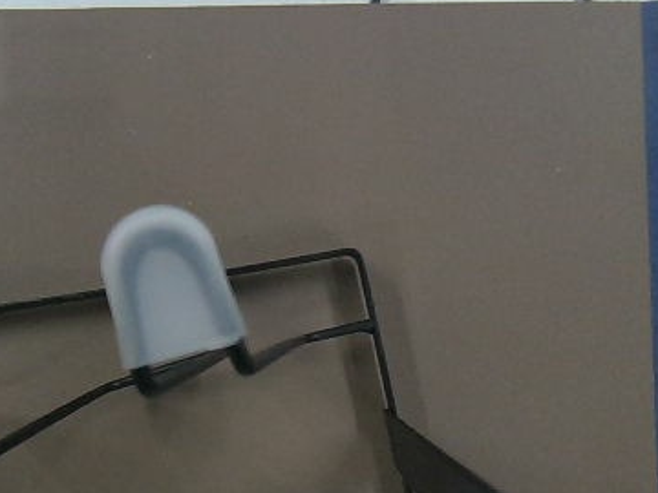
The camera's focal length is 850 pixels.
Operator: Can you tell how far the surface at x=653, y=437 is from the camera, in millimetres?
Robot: Roughly 300 mm.
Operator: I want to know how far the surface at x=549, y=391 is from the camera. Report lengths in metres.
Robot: Looks like 0.300 m.
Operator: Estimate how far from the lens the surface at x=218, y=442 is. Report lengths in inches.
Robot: The surface at x=218, y=442 sits about 11.5 in away.
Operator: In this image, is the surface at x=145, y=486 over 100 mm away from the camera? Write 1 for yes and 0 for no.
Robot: 1
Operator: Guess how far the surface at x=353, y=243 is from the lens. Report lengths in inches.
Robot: The depth is 12.0 in.
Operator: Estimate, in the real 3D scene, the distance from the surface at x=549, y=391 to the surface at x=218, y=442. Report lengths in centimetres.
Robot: My estimate is 11.7 cm.
